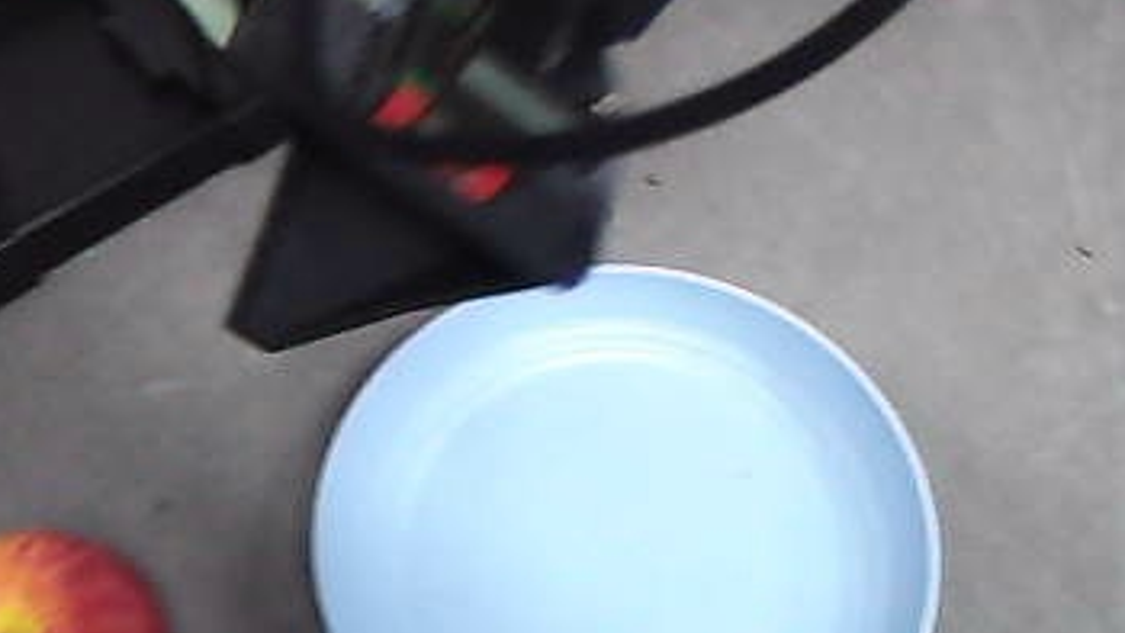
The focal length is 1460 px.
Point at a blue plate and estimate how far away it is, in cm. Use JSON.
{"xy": [621, 502], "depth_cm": 48.9}
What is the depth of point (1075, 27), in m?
0.60
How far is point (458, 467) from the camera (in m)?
0.49
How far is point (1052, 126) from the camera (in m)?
0.57
